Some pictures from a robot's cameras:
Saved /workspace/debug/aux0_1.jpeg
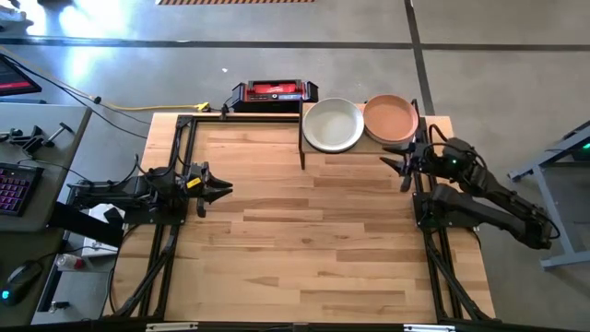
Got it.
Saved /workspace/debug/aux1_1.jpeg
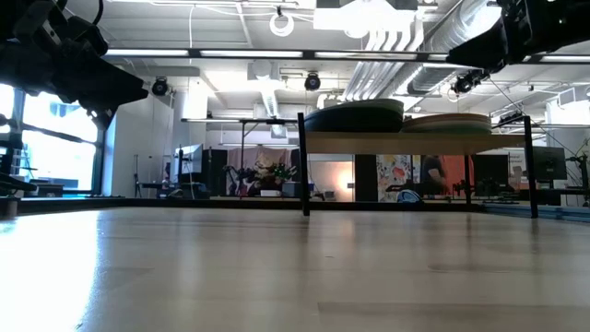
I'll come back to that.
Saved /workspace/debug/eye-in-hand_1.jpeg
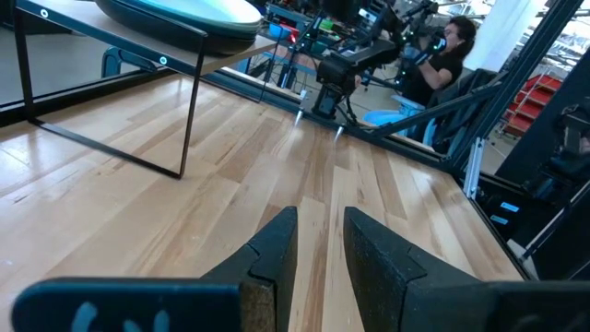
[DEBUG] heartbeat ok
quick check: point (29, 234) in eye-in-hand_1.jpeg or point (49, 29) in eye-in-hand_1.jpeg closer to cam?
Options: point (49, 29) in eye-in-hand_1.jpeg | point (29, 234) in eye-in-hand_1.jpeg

point (29, 234) in eye-in-hand_1.jpeg

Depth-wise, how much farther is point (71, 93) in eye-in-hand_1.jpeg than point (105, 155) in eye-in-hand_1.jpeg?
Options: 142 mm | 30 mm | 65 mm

65 mm

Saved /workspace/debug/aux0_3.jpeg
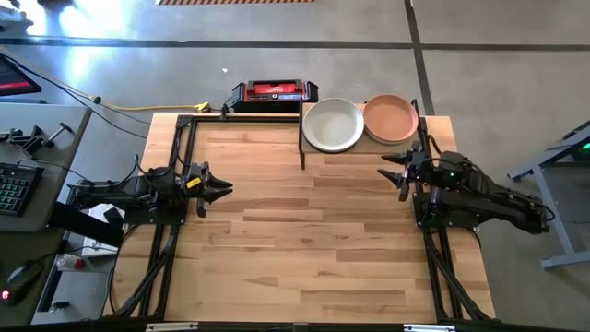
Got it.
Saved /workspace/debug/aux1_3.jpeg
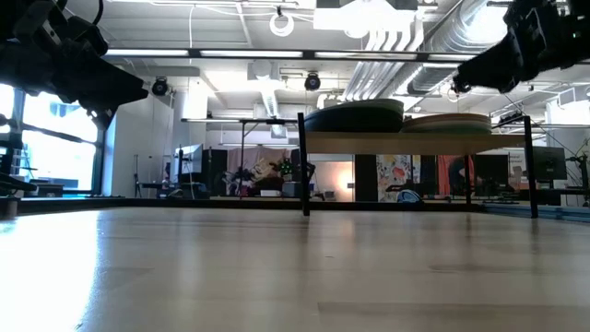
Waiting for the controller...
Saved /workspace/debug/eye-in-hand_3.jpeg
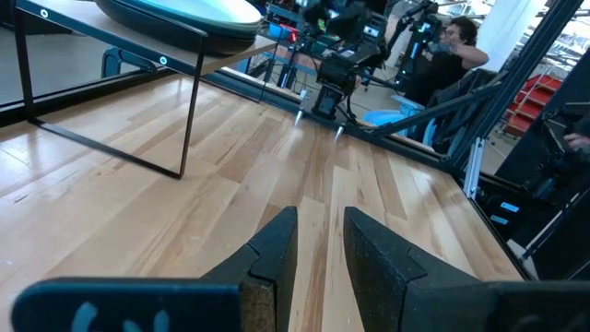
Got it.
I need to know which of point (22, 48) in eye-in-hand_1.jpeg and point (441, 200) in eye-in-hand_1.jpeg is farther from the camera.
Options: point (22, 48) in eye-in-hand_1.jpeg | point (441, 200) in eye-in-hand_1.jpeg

point (441, 200) in eye-in-hand_1.jpeg

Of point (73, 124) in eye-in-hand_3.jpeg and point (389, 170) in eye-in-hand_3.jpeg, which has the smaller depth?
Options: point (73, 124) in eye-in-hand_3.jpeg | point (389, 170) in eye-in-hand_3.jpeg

point (73, 124) in eye-in-hand_3.jpeg

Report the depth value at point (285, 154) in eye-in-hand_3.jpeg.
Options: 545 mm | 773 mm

545 mm

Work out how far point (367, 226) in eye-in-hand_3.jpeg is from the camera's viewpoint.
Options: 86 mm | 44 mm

86 mm

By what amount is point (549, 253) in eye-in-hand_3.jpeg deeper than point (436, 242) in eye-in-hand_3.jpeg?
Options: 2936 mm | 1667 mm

1667 mm

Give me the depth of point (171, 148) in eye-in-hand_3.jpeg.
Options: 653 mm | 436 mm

436 mm

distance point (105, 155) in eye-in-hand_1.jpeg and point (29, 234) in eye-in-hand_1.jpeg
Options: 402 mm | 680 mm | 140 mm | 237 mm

140 mm

